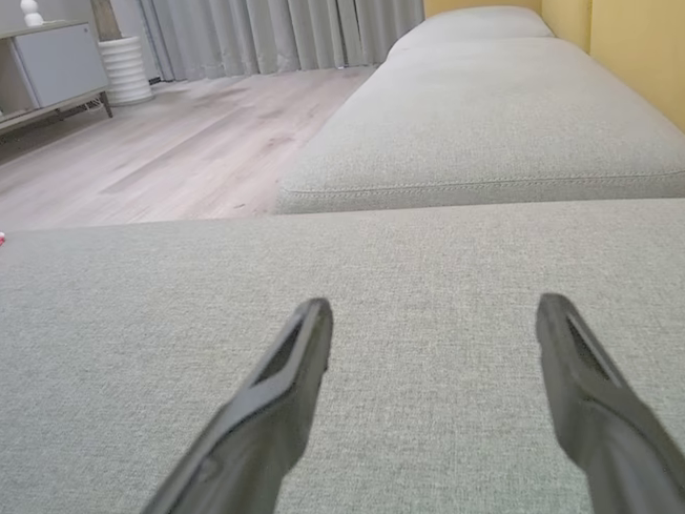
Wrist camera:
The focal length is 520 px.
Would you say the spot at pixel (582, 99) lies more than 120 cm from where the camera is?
No.
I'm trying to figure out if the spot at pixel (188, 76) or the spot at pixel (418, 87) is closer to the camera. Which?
The spot at pixel (418, 87).
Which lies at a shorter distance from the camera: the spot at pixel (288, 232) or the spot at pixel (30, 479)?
The spot at pixel (30, 479).
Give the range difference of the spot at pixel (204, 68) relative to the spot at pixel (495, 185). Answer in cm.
346.7 cm.
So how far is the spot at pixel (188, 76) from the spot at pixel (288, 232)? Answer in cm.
406.0 cm.
